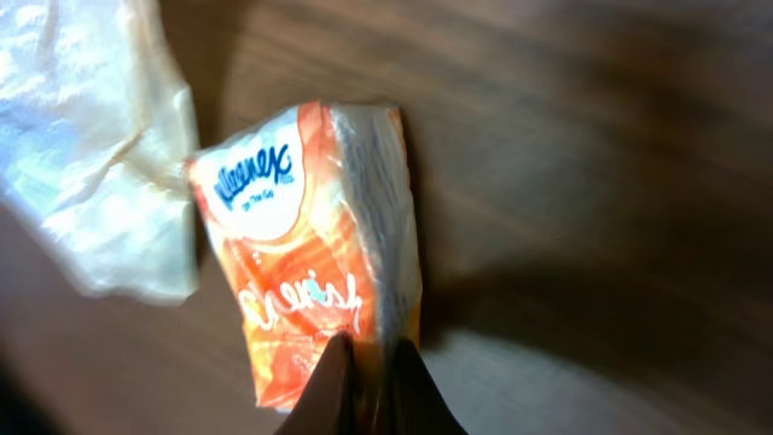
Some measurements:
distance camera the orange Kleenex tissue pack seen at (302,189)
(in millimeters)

85 millimeters, roughly.

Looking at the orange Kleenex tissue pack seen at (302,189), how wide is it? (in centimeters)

Roughly 5.1 centimeters.

